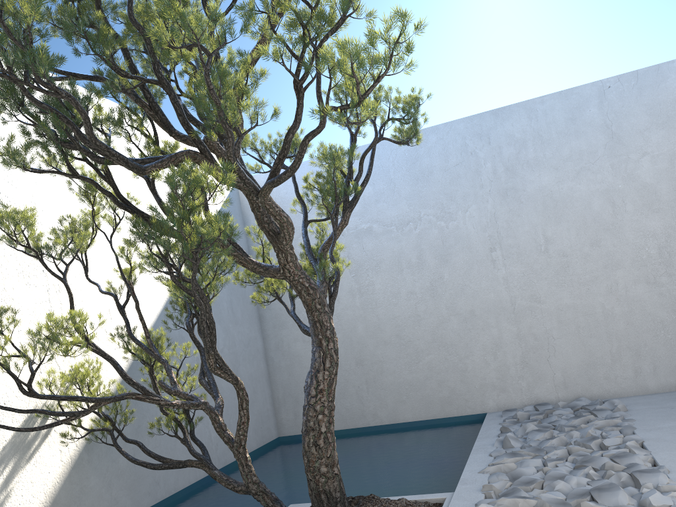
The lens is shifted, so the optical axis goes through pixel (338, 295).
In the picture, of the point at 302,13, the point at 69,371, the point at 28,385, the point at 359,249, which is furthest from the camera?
the point at 359,249

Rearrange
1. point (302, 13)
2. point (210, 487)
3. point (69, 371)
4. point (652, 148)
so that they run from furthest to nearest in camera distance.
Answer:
point (652, 148) > point (210, 487) > point (69, 371) > point (302, 13)

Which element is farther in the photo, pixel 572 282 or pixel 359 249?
pixel 359 249

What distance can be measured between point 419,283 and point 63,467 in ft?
11.3

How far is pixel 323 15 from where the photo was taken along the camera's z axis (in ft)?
6.16

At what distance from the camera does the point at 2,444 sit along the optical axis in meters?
3.07

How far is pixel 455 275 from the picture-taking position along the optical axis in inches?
217

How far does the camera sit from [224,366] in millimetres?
2700

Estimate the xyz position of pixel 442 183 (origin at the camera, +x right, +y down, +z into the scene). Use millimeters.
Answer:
(994, -1064, 5546)

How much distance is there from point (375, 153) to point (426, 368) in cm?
215

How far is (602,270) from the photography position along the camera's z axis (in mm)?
5099

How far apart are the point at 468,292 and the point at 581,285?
985 mm

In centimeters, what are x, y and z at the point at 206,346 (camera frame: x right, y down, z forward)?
(-57, 22, 256)

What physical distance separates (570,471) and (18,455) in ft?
9.84

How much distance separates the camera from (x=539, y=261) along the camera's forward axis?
5.26 m

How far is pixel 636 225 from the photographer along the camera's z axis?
5016 millimetres

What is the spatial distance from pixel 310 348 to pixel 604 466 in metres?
3.33

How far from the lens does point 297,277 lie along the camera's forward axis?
289 centimetres

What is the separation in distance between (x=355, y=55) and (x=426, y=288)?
13.4ft

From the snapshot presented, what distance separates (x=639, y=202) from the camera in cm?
501

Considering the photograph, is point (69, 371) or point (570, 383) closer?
point (69, 371)

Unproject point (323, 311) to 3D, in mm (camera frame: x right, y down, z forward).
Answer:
(-70, 76, 2877)

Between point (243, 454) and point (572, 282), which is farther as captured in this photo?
point (572, 282)
